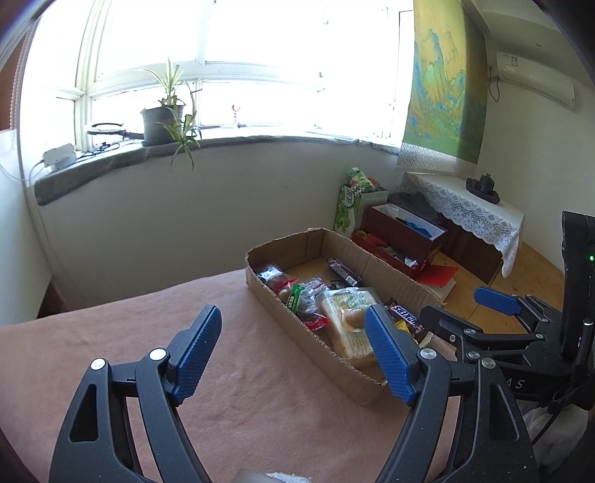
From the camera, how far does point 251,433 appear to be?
0.169 m

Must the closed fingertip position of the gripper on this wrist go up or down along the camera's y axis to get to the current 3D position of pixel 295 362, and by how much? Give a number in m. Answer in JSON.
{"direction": "down", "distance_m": 0.103}

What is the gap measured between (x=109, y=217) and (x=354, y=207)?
0.873m

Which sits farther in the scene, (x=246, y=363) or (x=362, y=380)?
(x=246, y=363)

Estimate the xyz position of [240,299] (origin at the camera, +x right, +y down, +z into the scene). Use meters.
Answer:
(-0.078, 0.078, 0.330)

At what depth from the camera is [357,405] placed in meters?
0.199

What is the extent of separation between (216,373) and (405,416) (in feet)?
0.733

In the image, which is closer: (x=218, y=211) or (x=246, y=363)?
(x=246, y=363)

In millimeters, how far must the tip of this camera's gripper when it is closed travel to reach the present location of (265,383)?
152

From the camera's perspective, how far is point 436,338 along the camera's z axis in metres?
0.267

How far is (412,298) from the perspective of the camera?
29.5cm

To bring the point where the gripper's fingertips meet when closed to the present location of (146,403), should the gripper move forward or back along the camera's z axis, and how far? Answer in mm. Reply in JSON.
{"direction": "back", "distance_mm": 84}

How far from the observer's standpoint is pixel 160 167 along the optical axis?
1.762 feet

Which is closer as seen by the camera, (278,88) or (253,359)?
(253,359)

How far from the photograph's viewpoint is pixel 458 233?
1127 mm

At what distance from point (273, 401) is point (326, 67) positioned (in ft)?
6.154

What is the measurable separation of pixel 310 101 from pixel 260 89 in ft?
1.306

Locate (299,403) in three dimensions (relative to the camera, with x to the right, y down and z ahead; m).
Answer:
(0.007, 0.167, 0.203)

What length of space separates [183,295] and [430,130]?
137.4 cm

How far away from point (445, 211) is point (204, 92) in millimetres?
1466

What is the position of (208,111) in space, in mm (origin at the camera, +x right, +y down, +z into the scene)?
(-501, -804, 1114)

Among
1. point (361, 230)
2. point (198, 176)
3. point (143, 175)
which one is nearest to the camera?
point (143, 175)

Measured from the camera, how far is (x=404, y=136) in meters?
0.913

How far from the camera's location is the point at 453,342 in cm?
10.5

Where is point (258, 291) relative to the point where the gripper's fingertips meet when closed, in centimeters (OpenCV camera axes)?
(-4.8, 2.6, 17.8)

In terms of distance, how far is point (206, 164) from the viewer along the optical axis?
611 millimetres

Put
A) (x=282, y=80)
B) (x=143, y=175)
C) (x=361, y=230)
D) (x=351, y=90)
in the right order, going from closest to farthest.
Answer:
(x=143, y=175)
(x=361, y=230)
(x=282, y=80)
(x=351, y=90)
